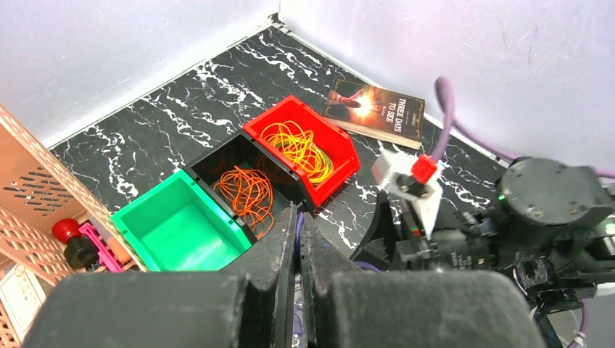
Straight-line distance, the point at (23, 223) to the green bin @ (181, 232)? Report lengths in millimetres.
=> around 203 mm
Straight-line distance, the point at (259, 48) to the point at (555, 264)? Report lengths in millimetres.
=> around 721 mm
Straight-line distance, the point at (251, 62) to the point at (402, 170)? Report lengths in millimetres.
=> around 592 mm
Straight-line distance, the point at (413, 211) to the point at (246, 145)? Report lengths in millimetres.
=> around 334 mm
Please report the distance between the lens and the green bin @ (181, 232). Report lengths in millimetres.
=> around 509 mm
What's the depth of the point at (555, 264) in this frame? Report lengths in millimetres.
=> around 293 mm
